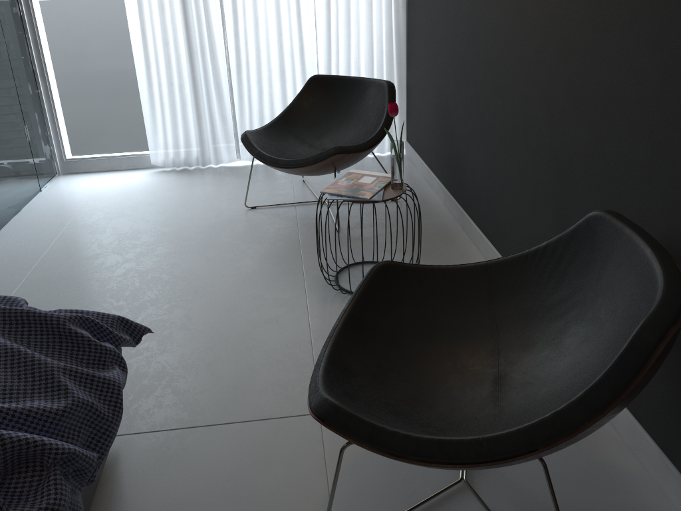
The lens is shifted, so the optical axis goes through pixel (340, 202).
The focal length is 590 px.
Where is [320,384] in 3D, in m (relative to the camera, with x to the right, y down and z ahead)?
(-0.04, 0.41, 1.32)

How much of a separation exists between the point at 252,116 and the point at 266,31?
23.3 inches

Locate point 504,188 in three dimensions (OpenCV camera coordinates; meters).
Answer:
(0.69, -0.06, 2.47)

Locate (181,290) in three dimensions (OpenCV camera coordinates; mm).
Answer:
(-701, 385, 2586)

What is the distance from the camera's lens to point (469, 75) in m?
2.80

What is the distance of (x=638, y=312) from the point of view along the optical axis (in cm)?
126

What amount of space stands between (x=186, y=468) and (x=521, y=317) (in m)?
1.02

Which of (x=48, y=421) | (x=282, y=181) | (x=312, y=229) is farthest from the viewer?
(x=282, y=181)

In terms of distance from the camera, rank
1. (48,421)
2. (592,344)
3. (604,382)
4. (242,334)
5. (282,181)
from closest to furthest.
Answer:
(604,382), (48,421), (592,344), (242,334), (282,181)

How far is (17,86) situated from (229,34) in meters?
1.35

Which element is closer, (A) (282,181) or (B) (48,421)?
(B) (48,421)

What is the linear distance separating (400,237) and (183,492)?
5.65 feet

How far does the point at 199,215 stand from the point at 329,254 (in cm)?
94

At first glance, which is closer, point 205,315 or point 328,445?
point 328,445

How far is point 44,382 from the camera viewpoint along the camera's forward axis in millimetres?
1159

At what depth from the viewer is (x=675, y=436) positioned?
1.46 m

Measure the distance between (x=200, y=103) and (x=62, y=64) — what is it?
954 mm

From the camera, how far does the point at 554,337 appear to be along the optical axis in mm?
1502

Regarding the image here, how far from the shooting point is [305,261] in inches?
110

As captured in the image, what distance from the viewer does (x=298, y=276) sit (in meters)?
2.67

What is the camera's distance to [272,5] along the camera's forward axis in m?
3.92

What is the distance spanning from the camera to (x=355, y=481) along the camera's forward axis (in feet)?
5.21

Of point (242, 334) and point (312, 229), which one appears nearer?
point (242, 334)
